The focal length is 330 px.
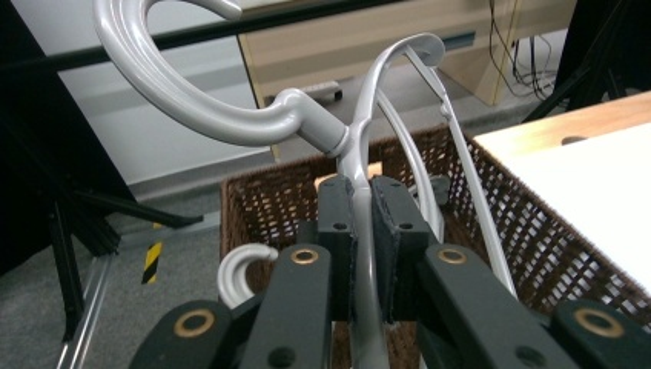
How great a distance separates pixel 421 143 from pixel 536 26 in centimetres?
155.0

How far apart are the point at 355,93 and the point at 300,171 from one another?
1732mm

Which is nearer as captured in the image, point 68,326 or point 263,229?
point 263,229

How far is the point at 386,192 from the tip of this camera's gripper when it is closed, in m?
0.02

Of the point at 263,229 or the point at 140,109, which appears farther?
the point at 140,109

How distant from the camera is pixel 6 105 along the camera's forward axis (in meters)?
0.89

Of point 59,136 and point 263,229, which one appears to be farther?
point 59,136

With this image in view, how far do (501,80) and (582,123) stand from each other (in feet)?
4.02

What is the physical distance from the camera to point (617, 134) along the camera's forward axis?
50.0cm

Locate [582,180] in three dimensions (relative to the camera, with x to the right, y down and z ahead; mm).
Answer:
(340, -5, 438)

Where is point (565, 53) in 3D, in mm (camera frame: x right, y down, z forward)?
(975, -535, 1344)

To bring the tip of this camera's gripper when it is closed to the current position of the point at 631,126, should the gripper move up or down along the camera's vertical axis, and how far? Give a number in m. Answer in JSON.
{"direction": "up", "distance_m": 0.101}

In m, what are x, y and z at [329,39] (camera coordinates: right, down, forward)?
(0.013, -0.583, 1.334)

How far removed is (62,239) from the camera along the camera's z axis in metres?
1.05

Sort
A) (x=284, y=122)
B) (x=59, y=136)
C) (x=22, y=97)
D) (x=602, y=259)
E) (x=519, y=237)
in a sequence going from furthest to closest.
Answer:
(x=59, y=136) → (x=22, y=97) → (x=519, y=237) → (x=602, y=259) → (x=284, y=122)

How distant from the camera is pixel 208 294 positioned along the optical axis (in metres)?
1.06

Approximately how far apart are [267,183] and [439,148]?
0.20 metres

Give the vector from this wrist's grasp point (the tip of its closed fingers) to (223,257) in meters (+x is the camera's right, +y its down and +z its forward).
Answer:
(-0.090, 0.050, 0.147)

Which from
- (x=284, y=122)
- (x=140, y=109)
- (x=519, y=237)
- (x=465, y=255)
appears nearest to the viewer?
(x=465, y=255)

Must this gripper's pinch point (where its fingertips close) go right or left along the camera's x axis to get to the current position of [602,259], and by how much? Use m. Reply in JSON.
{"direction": "right", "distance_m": 0.177}

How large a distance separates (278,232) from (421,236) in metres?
0.34

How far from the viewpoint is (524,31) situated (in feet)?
4.90

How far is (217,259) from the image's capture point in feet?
3.96

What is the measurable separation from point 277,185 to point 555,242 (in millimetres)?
256

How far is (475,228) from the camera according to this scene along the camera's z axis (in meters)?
0.38

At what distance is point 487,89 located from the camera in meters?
1.72

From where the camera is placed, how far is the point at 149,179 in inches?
57.15
